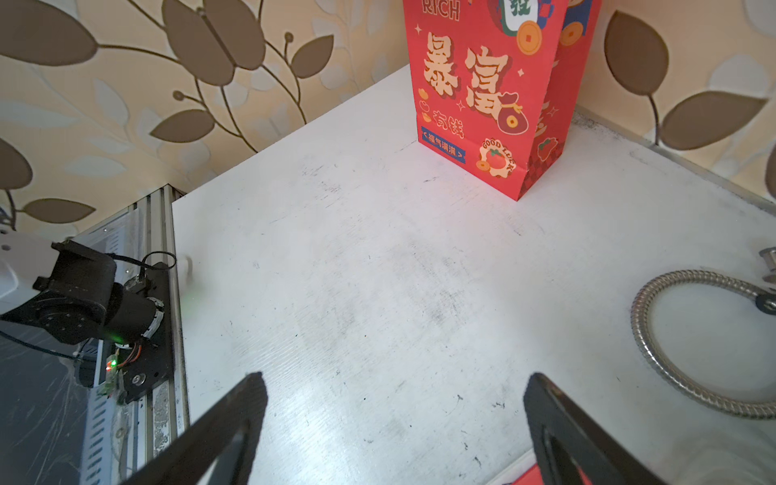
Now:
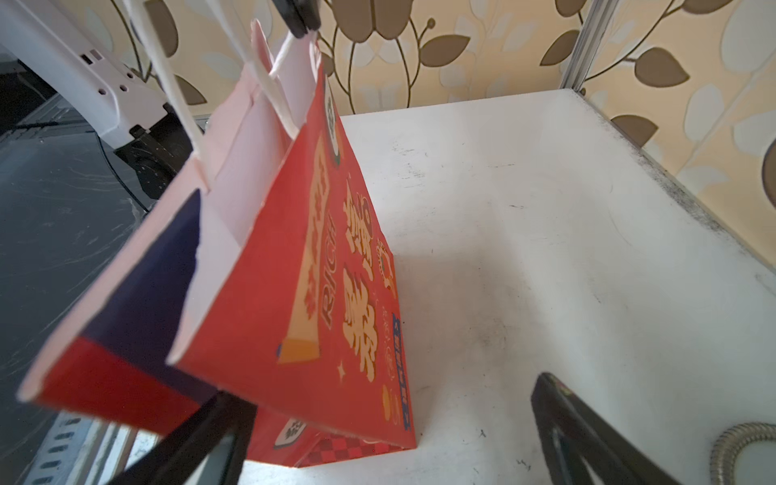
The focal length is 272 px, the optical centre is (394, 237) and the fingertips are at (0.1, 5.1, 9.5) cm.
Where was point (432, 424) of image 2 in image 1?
[417, 412]
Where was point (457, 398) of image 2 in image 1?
[430, 379]
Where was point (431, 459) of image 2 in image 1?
[425, 442]
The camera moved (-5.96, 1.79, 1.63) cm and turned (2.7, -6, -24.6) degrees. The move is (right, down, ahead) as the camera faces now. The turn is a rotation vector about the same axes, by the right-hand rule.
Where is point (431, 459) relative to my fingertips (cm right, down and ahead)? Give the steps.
Match in image 1: (425, 442)
Lens distortion: small, but non-square pixels can throw off triangulation
Depth by eye ≈ 24.4 cm
Right of the camera ≈ 3.3 cm
Down from the camera ≈ 18.6 cm
From the fingertips = (right, down, depth) − fingertips = (3.3, 18.6, 24.4) − (0.1, 5.1, 9.5) = (3.2, 13.5, 14.9) cm
Between the fingers? no
